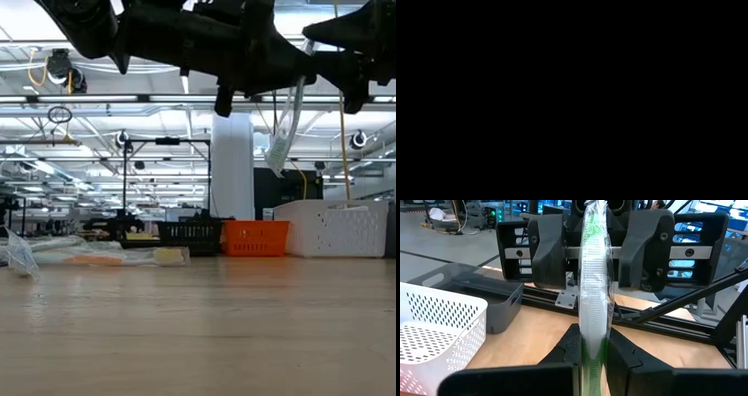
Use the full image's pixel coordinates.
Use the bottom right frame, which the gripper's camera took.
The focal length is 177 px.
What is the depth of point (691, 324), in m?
0.490
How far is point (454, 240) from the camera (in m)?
3.241
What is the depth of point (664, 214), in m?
0.117
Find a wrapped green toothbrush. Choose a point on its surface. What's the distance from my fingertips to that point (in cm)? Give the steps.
Where the fingertips would meet: at (591, 330), depth: about 11.0 cm
Wrapped green toothbrush: at (593, 298), depth: about 8.1 cm
Forward = object depth - fingertip depth = 8.1 - 11.0 = -2.9 cm
Right of the fingertips: about -0.2 cm
Down from the fingertips: about -2.0 cm
Total distance = sqrt(forward^2 + right^2 + down^2) = sqrt((-2.9)^2 + (-0.2)^2 + (-2.0)^2) = 3.5 cm
